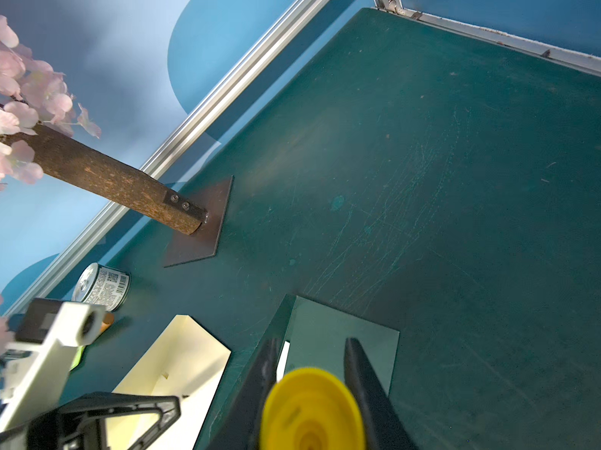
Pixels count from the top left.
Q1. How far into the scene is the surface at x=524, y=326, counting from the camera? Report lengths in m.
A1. 0.181 meters

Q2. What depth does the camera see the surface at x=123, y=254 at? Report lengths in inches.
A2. 24.0 inches

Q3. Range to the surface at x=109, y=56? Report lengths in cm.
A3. 40.7 centimeters

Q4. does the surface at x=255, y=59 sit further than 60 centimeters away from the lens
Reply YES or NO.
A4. NO

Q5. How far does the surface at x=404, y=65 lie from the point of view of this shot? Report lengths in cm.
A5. 34.7 centimeters

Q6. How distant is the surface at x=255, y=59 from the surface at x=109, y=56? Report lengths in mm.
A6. 240 millimeters

